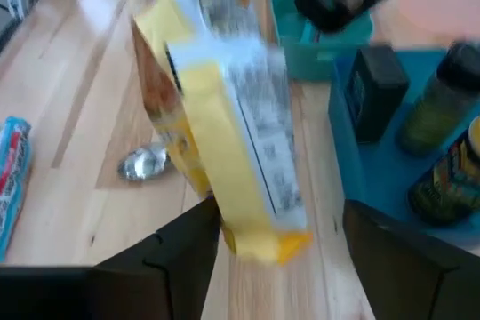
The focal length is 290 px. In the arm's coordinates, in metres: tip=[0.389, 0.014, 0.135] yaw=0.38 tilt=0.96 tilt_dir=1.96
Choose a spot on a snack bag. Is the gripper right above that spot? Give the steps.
Snack bag: pixel (0, 142)
Going straight down, the gripper lands at: (284, 211)
Gap right in the image ~ -0.248 m
Gap up in the image ~ 0.117 m
Image right, in the arm's axes = (cos(yaw), sin(yaw)) = (cos(0.38), sin(0.38)) = (0.929, 0.371)
Image up, in the arm's axes = (-sin(yaw), cos(yaw)) = (-0.371, 0.929)
Move = gap right * image right + gap up * image up = -0.248 * (0.929, 0.371) + 0.117 * (-0.371, 0.929) = (-0.274, 0.017) m
New position = tip + move = (0.389, 0.014) + (-0.274, 0.017) = (0.115, 0.031) m
Distance to move = sqrt((-0.274)**2 + 0.017**2) = 0.275 m
Lined up (within 0.02 m)? 0.275 >= 0.02, so no
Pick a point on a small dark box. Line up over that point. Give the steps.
Small dark box: pixel (379, 81)
Going straight down, the gripper lands at: (284, 211)
Gap right in the image ~ 0.087 m
Gap up in the image ~ 0.141 m
Image right, in the arm's axes = (cos(yaw), sin(yaw)) = (cos(0.38), sin(0.38)) = (0.929, 0.371)
Image up, in the arm's axes = (-sin(yaw), cos(yaw)) = (-0.371, 0.929)
Move = gap right * image right + gap up * image up = 0.087 * (0.929, 0.371) + 0.141 * (-0.371, 0.929) = (0.029, 0.163) m
New position = tip + move = (0.389, 0.014) + (0.029, 0.163) = (0.418, 0.177) m
Distance to move = sqrt(0.029**2 + 0.163**2) = 0.166 m
Already lined up (within 0.02 m)? 0.166 >= 0.02, so no
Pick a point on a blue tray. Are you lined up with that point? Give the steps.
Blue tray: pixel (379, 169)
Going straight down, the gripper lands at: (284, 211)
Gap right in the image ~ 0.109 m
Gap up in the image ~ 0.111 m
Image right, in the arm's axes = (cos(yaw), sin(yaw)) = (cos(0.38), sin(0.38)) = (0.929, 0.371)
Image up, in the arm's axes = (-sin(yaw), cos(yaw)) = (-0.371, 0.929)
Move = gap right * image right + gap up * image up = 0.109 * (0.929, 0.371) + 0.111 * (-0.371, 0.929) = (0.060, 0.144) m
New position = tip + move = (0.389, 0.014) + (0.060, 0.144) = (0.449, 0.158) m
Distance to move = sqrt(0.060**2 + 0.144**2) = 0.156 m
Lined up (within 0.02 m)? 0.156 >= 0.02, so no
